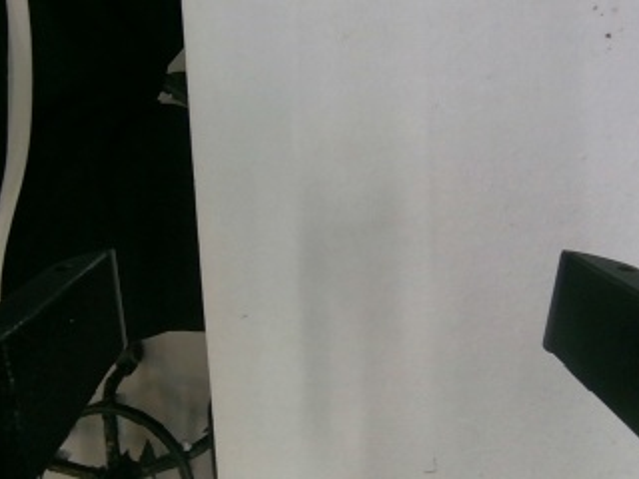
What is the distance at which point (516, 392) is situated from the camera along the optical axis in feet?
0.64

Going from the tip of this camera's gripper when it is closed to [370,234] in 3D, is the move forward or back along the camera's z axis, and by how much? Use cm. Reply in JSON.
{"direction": "forward", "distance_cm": 8.7}

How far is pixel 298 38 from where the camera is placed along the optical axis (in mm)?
201

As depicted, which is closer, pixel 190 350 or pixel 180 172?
pixel 180 172

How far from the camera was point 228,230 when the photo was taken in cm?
20.6

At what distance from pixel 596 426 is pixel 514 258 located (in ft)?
0.26

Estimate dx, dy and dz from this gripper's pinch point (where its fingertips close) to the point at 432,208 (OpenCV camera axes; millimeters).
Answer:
(48, -20, 84)

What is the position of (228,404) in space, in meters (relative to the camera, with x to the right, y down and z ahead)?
(-0.044, 0.079, 0.207)

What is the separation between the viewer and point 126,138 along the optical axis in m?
0.32

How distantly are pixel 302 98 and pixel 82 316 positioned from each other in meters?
0.15

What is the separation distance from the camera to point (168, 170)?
32.0 centimetres

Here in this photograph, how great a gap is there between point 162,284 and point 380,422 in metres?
0.19

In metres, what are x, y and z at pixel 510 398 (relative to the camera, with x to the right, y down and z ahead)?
(0.083, 0.070, 0.195)

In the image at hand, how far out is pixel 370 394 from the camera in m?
0.20

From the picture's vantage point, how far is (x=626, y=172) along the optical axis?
190 mm

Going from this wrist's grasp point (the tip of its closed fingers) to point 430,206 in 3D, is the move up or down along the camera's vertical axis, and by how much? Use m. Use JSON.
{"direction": "up", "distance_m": 0.021}

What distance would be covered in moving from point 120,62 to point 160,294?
7.64 inches

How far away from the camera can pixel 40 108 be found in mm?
291

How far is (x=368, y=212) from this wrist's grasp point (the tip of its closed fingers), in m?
0.09

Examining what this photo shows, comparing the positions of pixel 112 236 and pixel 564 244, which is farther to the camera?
pixel 112 236

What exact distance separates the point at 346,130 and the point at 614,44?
0.12 m

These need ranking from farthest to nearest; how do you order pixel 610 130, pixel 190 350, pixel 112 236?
pixel 190 350, pixel 112 236, pixel 610 130

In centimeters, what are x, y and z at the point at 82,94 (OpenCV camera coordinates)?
(-17.8, -10.9, 31.4)

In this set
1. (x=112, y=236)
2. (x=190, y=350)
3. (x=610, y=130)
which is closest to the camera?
(x=610, y=130)

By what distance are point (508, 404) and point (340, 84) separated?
161mm

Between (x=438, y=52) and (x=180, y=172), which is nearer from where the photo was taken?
(x=438, y=52)

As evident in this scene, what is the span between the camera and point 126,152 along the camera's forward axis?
315 mm
